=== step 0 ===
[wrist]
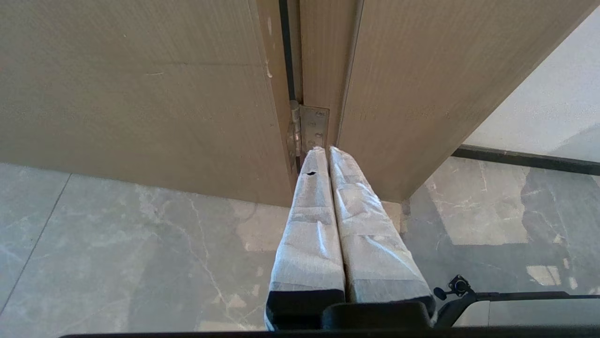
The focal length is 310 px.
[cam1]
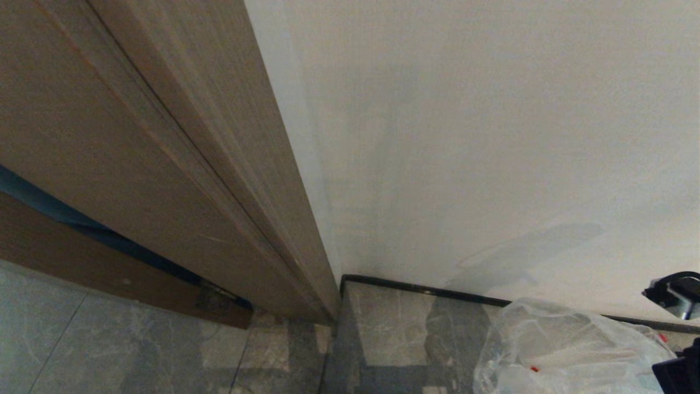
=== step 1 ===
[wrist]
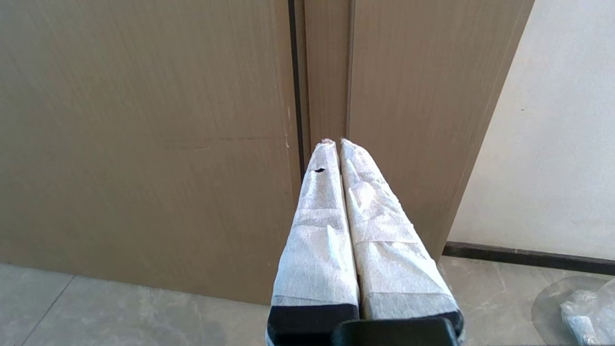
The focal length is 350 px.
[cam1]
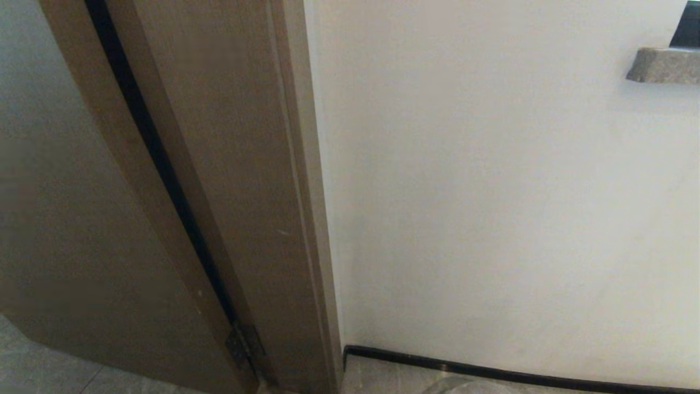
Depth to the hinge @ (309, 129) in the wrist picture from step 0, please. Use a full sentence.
The camera is separated from the hinge @ (309, 129) in the wrist picture from step 0 by 19.8 in.
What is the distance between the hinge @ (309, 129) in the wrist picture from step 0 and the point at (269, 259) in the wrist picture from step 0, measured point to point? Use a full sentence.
Measured in 3D, the distance from the hinge @ (309, 129) in the wrist picture from step 0 to the point at (269, 259) in the wrist picture from step 0 is 13.3 in.
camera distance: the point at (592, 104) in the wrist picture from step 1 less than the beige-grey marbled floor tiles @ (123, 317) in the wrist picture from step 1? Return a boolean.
true
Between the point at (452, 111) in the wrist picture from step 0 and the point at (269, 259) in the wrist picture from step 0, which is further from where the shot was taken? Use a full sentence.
Between the point at (269, 259) in the wrist picture from step 0 and the point at (452, 111) in the wrist picture from step 0, the one lying at greater depth is the point at (269, 259) in the wrist picture from step 0.
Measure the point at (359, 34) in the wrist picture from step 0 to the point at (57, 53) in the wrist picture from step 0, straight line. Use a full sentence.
From the point at (359, 34) in the wrist picture from step 0 to the point at (57, 53) in the wrist picture from step 0 it is 12.0 in.
